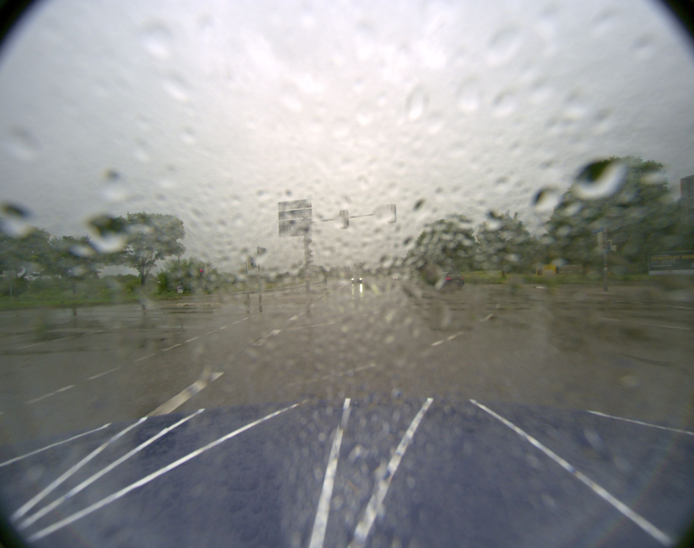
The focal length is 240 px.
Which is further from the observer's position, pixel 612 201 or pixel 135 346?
pixel 612 201

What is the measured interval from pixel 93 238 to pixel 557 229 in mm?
51972

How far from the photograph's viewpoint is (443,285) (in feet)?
71.6

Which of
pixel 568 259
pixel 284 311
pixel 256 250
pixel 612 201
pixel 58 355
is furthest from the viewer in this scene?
pixel 568 259

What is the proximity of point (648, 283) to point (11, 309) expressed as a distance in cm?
5119

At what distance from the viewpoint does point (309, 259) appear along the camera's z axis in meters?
16.9

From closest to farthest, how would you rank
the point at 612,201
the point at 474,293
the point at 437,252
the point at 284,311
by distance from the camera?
1. the point at 284,311
2. the point at 474,293
3. the point at 612,201
4. the point at 437,252

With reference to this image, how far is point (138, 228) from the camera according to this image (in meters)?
25.1

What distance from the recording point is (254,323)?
8.72m

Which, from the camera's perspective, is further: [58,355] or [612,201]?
[612,201]

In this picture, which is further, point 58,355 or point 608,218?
point 608,218

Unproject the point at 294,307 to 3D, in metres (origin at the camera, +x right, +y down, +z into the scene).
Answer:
(-2.99, 1.67, 13.52)

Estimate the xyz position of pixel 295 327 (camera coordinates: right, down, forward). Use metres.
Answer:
(-1.68, 1.62, 7.71)

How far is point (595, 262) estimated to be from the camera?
45977 mm

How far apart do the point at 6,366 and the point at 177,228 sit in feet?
87.2

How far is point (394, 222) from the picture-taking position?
16.8 meters

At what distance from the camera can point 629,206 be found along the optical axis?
71.3ft

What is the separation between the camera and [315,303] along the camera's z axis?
13.9 m

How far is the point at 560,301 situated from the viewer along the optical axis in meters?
11.9

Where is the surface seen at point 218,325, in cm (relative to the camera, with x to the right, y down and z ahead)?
(-457, 171, 858)

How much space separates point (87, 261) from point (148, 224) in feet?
37.2

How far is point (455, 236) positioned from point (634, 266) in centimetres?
2872

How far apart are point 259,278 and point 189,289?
2329 centimetres
